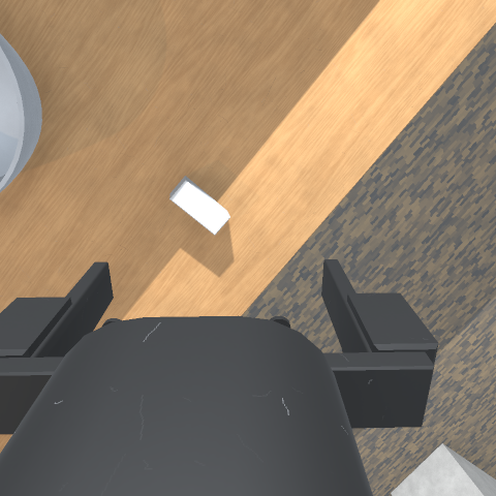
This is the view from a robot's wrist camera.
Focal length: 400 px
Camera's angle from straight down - 21°
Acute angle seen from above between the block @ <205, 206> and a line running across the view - 42°
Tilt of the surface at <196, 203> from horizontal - 0°
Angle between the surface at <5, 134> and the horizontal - 0°
